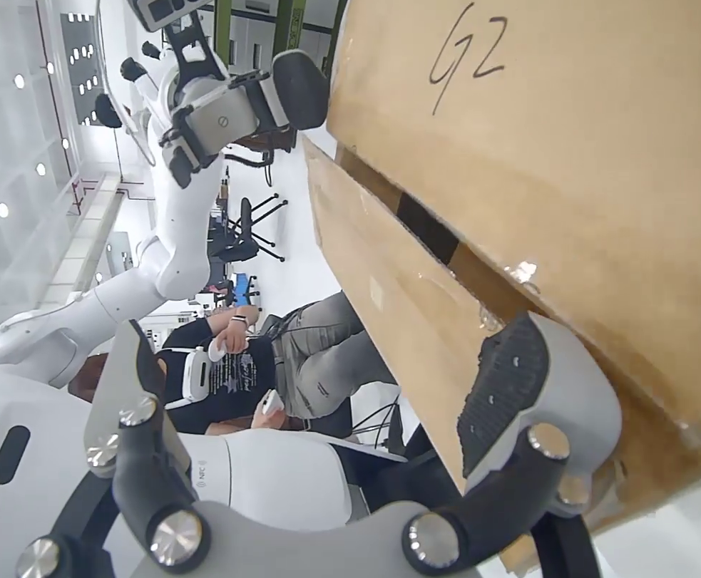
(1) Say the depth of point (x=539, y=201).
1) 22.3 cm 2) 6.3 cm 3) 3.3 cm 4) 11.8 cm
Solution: 4) 11.8 cm
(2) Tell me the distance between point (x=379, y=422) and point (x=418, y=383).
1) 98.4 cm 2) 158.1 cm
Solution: 1) 98.4 cm
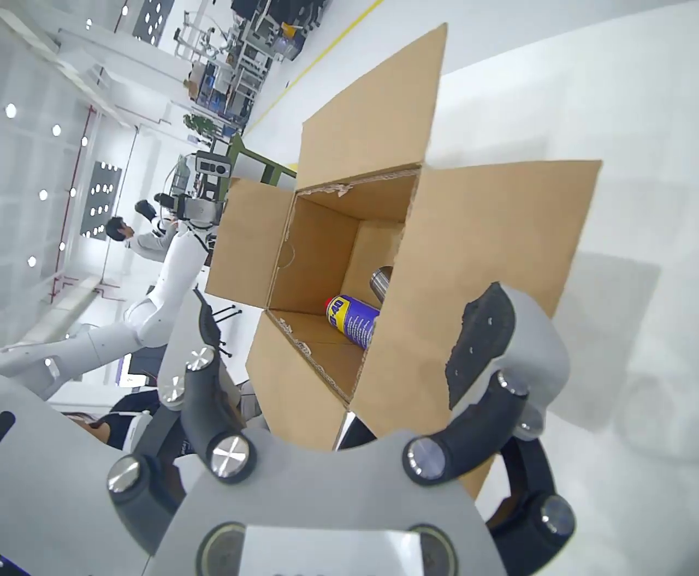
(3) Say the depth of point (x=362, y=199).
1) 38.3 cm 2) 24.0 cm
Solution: 1) 38.3 cm
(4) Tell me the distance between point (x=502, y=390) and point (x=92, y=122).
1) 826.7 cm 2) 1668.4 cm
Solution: 1) 826.7 cm
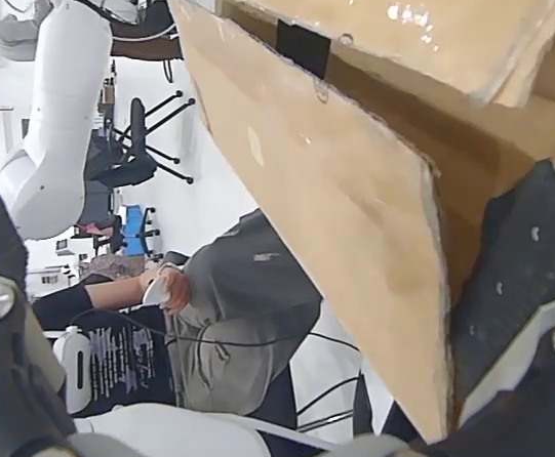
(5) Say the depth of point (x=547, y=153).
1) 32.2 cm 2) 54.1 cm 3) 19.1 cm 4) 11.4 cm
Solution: 4) 11.4 cm
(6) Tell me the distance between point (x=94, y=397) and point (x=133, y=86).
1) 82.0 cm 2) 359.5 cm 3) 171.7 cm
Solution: 2) 359.5 cm
